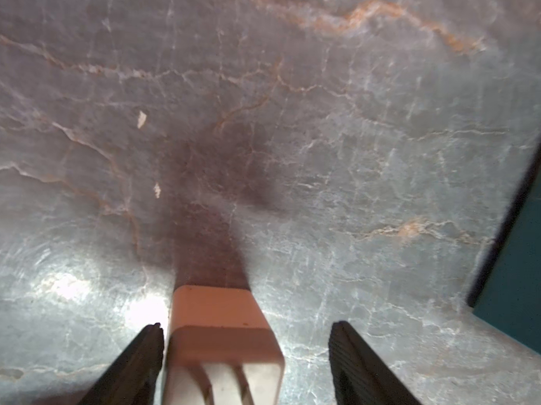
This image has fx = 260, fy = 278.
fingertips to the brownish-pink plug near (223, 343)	10 mm.
